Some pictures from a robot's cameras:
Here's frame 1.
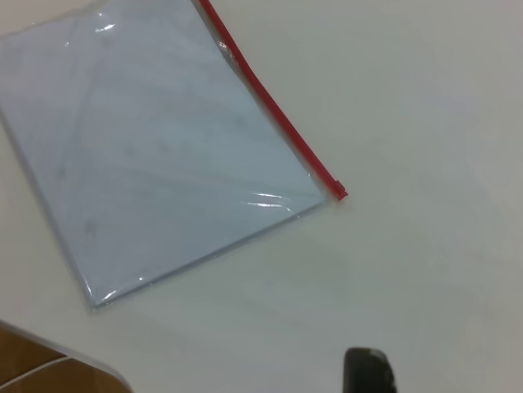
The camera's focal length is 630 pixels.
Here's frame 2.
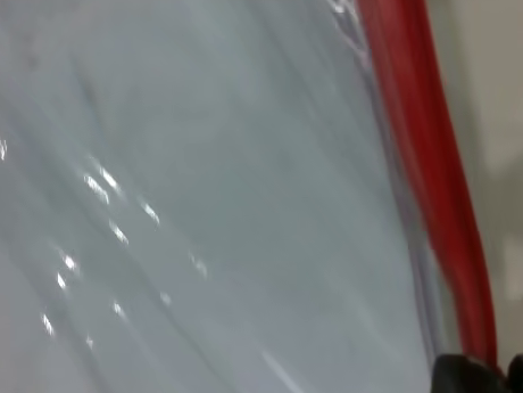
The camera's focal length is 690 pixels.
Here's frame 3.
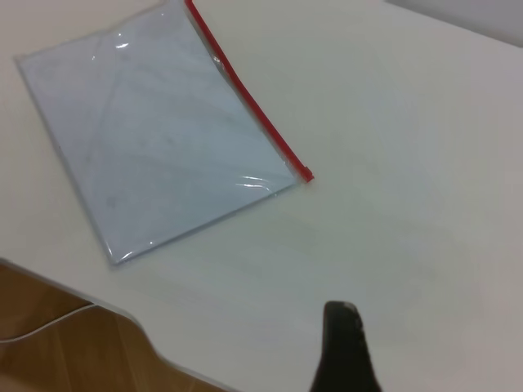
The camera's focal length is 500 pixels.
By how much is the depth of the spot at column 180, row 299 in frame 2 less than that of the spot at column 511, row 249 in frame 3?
30.3 cm
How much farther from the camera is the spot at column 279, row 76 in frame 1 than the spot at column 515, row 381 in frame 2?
51.1 cm
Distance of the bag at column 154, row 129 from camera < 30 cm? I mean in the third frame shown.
No
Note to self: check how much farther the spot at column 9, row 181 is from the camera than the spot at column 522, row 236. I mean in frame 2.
4.8 cm
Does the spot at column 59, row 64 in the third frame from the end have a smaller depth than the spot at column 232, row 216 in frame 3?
No
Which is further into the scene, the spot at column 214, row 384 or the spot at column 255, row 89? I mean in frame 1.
The spot at column 255, row 89
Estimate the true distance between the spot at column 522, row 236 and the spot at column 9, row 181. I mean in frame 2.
17.5 cm
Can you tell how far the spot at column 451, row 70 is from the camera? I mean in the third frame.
66.9 cm
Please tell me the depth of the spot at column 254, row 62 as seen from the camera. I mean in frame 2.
22.6 cm
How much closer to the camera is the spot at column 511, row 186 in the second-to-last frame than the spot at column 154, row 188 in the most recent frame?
33.0 cm
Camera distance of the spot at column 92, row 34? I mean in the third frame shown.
64.3 cm
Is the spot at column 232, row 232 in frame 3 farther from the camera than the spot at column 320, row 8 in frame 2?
Yes
